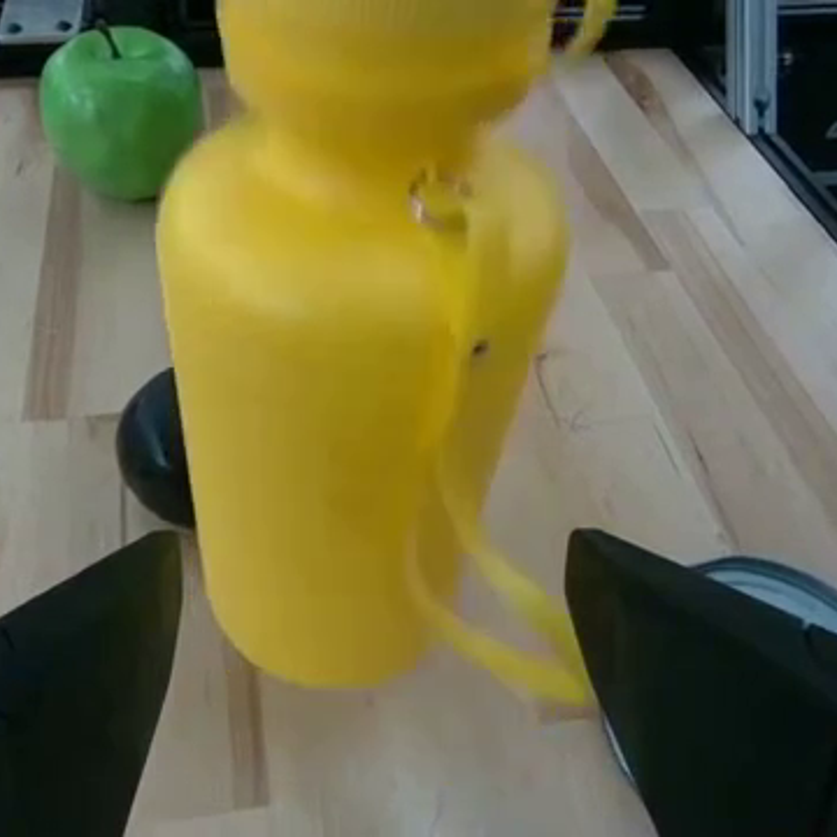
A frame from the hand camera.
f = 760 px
Q: If the image were wrongly displayed as its mirror image, which way would one look from the yellow bottle at (363, 233) to find the green apple, right or left? Return JSON.
A: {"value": "right"}
Q: Bucketing x into two bins where bin 0 is the right half, which does the green apple fall in, column 0 or column 1? Return JSON.
A: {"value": "column 1"}
Q: Tap the yellow bottle at (363, 233) on its right side, camera view. Does the yellow bottle at (363, 233) end up farther or closer, relative to the black ball? Return JSON.
A: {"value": "closer"}
Q: If a waterline drawn on the image rose steadily from its bottom edge, which of the black ball or the yellow bottle at (363, 233) would it reach first? Return JSON.
A: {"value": "the black ball"}
Q: Towing the yellow bottle at (363, 233) and the green apple away from the lens together, is the yellow bottle at (363, 233) the trailing one? Return JSON.
A: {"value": "yes"}
